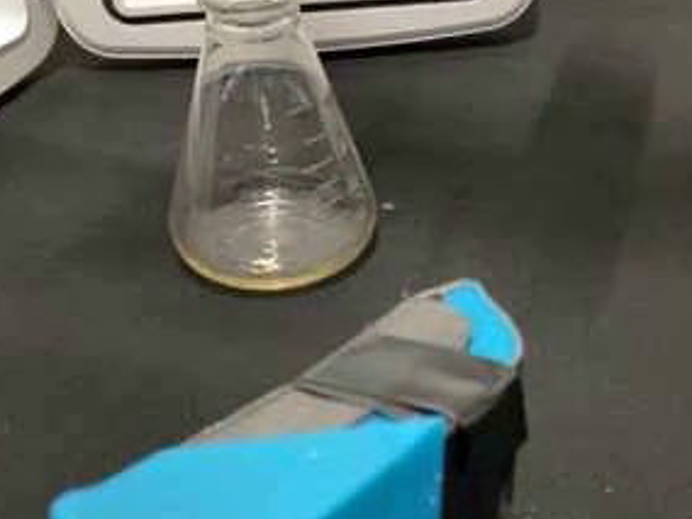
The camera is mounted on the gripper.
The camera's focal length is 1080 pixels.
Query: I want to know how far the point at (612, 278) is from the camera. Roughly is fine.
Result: 40 cm
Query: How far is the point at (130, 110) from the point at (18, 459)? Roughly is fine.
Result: 26 cm
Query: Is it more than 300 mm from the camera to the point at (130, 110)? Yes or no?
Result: yes
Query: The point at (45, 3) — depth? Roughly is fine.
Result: 61 cm
